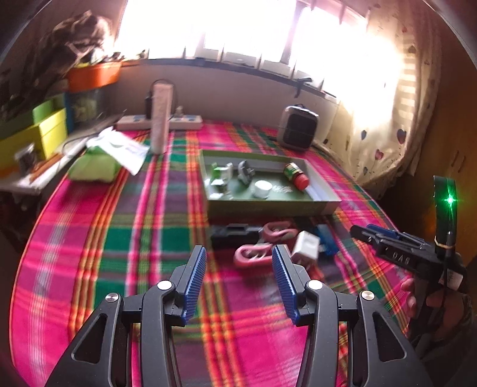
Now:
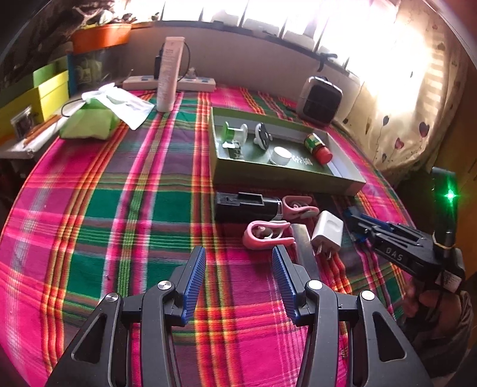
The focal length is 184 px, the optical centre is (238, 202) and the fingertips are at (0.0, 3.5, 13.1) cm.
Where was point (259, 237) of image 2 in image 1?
[248, 257]
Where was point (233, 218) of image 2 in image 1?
[225, 245]
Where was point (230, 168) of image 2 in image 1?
[219, 206]
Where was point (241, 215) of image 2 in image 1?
[231, 242]
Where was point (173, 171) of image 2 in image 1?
[173, 210]
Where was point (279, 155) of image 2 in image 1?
[261, 188]
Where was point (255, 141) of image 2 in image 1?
[240, 177]
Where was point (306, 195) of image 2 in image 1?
[286, 220]
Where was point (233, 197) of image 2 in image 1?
[223, 228]
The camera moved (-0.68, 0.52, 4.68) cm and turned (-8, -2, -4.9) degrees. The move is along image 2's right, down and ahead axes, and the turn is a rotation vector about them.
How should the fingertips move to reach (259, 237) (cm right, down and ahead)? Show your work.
Same point in image 1: (248, 257)
Lens distortion: small
Without the rotation = (248, 257) rotated by (8, 2, 4.9) degrees = (251, 231)
Disparity in x = 251 - 259 = -8 px, too small to triangulate
Depth by eye ≈ 16.3 cm
Right of the camera = (x - centre x) × depth / focal length = (259 - 238) × 16.3 / 184 = 1.9 cm
Down from the camera = (y - centre y) × depth / focal length = (237 - 202) × 16.3 / 184 = 3.1 cm
From the fingertips = (right, down, depth) - fingertips = (1.9, 3.1, 16.3) - (0.0, 3.5, 13.1) = (1.9, -0.4, 3.2) cm
If I closed now, would that point be between the fingertips? no
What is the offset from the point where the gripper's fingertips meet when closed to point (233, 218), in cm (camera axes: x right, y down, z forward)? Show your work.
Same point in image 1: (225, 245)
Lens distortion: small
Without the rotation = (225, 245) rotated by (8, 2, 4.9) degrees = (229, 218)
Disparity in x = 229 - 233 = -4 px, too small to triangulate
Depth by eye ≈ 17.2 cm
Right of the camera = (x - centre x) × depth / focal length = (233 - 238) × 17.2 / 184 = -0.5 cm
Down from the camera = (y - centre y) × depth / focal length = (218 - 202) × 17.2 / 184 = 1.5 cm
From the fingertips = (right, down, depth) - fingertips = (-0.5, 1.5, 17.2) - (0.0, 3.5, 13.1) = (-0.5, -2.0, 4.1) cm
If I closed now, would that point be between the fingertips? no
